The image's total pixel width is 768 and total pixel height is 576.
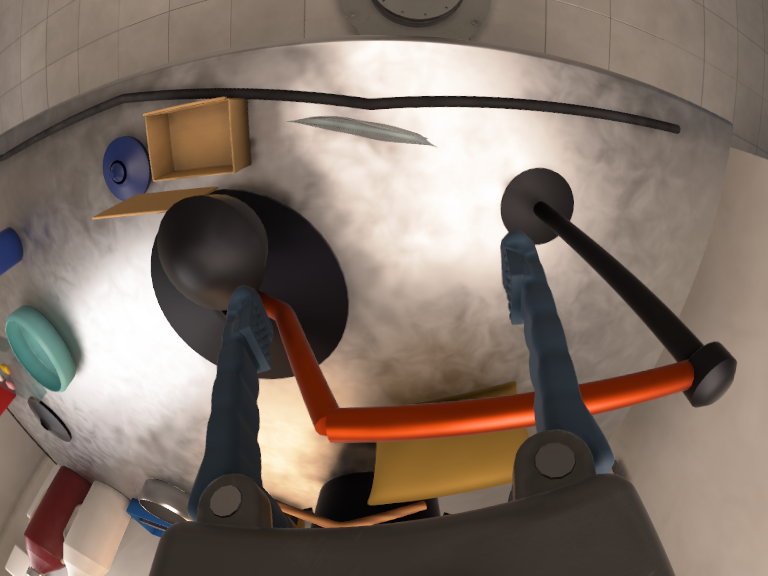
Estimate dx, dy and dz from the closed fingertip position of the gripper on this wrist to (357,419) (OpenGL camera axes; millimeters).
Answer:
(-12, -71, 5)

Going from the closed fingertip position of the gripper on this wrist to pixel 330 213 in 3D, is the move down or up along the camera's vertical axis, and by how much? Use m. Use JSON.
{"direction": "up", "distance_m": 0.106}

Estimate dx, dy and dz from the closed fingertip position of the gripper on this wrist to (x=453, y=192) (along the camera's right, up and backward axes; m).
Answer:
(0.100, 0.133, -0.294)

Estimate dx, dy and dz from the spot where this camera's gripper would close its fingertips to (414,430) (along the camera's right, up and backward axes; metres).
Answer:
(0.018, -0.075, 0.009)

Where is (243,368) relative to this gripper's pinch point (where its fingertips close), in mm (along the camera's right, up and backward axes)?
(-53, -33, 51)

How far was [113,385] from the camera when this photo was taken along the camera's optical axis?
72.7cm

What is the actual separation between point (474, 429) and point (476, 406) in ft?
0.04

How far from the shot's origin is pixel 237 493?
0.224 feet

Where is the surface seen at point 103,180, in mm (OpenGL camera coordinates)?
(-501, 192, -457)

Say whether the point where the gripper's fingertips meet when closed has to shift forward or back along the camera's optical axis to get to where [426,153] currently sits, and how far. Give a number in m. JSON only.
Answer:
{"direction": "forward", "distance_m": 0.268}

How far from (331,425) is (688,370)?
22.2 cm

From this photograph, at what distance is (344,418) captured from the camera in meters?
0.17

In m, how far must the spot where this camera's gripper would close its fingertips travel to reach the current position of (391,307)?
0.39

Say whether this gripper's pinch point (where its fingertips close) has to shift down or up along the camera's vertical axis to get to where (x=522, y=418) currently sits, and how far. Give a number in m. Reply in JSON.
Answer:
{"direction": "down", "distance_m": 0.070}

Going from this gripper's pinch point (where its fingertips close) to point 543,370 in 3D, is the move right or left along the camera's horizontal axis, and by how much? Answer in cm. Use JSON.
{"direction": "right", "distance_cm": 4.7}

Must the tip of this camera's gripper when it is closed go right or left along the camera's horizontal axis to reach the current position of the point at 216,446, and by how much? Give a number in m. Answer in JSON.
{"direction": "left", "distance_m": 0.047}

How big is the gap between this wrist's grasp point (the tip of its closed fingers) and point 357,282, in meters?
0.37

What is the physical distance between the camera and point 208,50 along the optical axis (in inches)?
40.14

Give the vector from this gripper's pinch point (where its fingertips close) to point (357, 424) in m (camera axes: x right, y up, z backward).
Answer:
(-0.012, -0.073, 0.006)
